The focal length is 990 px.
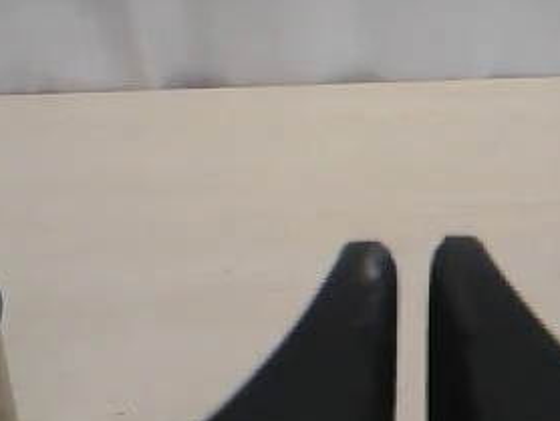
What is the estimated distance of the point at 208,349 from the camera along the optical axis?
0.468m

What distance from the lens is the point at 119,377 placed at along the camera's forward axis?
0.456 m

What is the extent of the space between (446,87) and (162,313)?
0.303 meters

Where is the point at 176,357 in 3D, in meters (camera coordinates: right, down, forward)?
(-0.045, 0.065, 0.464)

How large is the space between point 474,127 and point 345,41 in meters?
0.117

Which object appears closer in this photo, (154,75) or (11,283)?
(11,283)

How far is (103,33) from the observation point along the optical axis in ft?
2.289

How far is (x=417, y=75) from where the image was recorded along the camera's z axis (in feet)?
2.335

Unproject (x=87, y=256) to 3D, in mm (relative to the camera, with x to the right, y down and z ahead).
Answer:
(-99, 23, 539)

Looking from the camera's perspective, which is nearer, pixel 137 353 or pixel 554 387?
pixel 554 387

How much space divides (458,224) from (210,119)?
0.680ft

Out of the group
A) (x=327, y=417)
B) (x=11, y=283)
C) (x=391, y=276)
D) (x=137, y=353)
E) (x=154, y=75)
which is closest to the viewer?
(x=327, y=417)

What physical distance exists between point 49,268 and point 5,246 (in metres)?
0.037

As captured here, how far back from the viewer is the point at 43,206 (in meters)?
0.587

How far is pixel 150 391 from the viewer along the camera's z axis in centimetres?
44.7

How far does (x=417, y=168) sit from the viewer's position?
601 mm

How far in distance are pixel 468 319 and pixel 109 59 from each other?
0.641 metres

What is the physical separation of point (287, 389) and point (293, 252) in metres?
0.448

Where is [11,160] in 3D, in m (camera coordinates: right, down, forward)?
(-0.166, -0.033, 0.641)

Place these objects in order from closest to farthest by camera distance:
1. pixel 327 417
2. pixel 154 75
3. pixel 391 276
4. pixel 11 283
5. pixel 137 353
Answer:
pixel 327 417 < pixel 391 276 < pixel 137 353 < pixel 11 283 < pixel 154 75

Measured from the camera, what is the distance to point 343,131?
649 millimetres

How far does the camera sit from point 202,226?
0.557 metres
